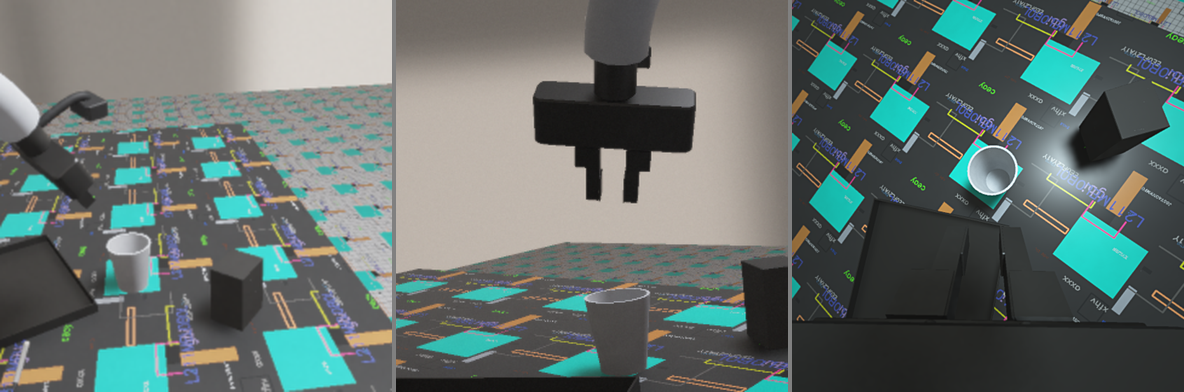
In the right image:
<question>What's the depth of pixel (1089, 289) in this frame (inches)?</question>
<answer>11.8 in</answer>
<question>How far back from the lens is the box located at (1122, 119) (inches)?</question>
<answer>8.9 in</answer>
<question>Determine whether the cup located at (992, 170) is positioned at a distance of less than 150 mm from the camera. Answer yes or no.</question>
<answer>no</answer>
